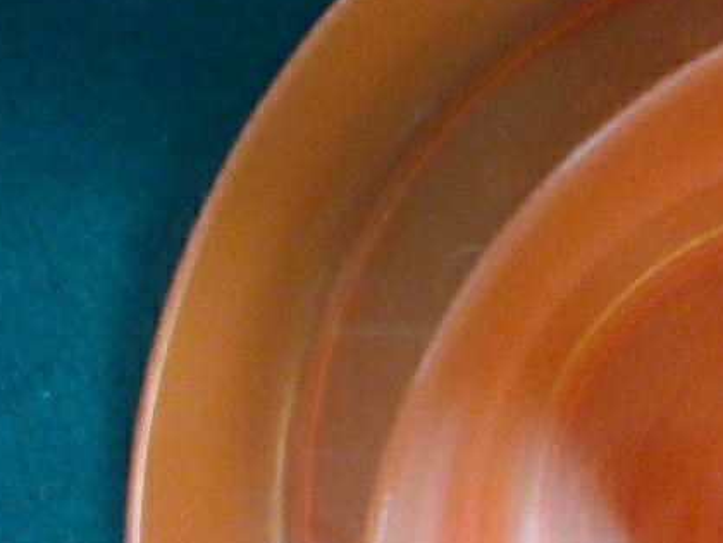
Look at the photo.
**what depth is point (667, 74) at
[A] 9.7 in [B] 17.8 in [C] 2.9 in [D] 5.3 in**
D

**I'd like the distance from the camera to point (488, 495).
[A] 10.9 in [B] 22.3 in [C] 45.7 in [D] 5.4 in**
D

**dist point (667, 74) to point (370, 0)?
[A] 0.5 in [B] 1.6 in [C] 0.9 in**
B

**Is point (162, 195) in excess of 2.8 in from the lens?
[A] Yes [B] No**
A

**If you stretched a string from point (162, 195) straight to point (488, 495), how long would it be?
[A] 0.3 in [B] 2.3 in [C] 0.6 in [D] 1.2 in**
B

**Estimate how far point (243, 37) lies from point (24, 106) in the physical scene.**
1.2 in

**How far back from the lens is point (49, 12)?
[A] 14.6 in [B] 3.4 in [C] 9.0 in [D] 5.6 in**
D

